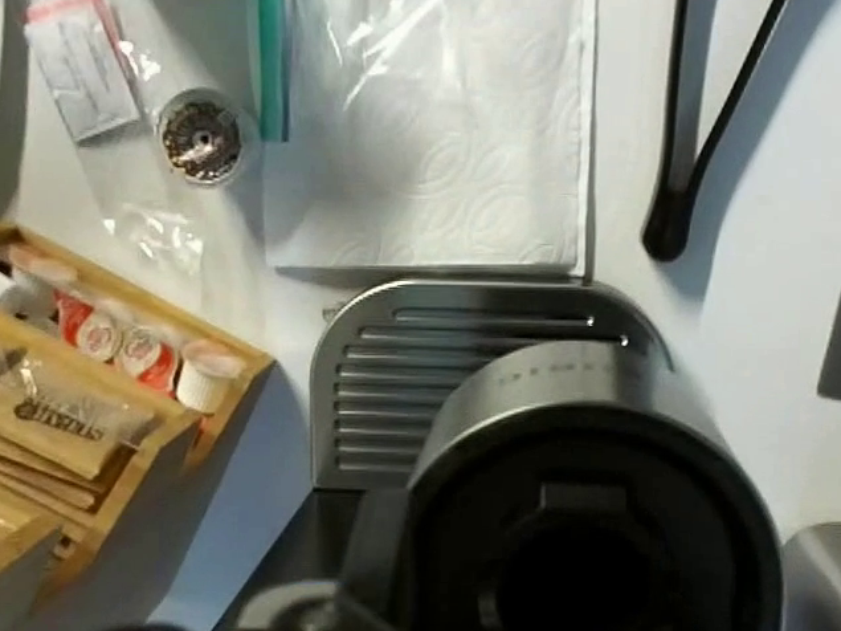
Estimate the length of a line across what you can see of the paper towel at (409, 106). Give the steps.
Physical size ≈ 15.7 cm
Opposite edges: (291, 105), (591, 108)
Size in pixels = √((591 - 291)² + (108 - 105)²) = 300 px
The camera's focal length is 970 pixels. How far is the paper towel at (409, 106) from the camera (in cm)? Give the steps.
Distance from the camera = focal length × physical size / size in pixels = 970 × 15.7 / 300 = 50.8 cm
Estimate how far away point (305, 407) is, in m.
0.56
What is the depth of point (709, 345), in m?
0.55
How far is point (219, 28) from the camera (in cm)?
50.1
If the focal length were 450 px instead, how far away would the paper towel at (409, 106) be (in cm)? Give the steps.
Distance from the camera = focal length × physical size / size in pixels = 450 × 15.7 / 300 = 23.6 cm
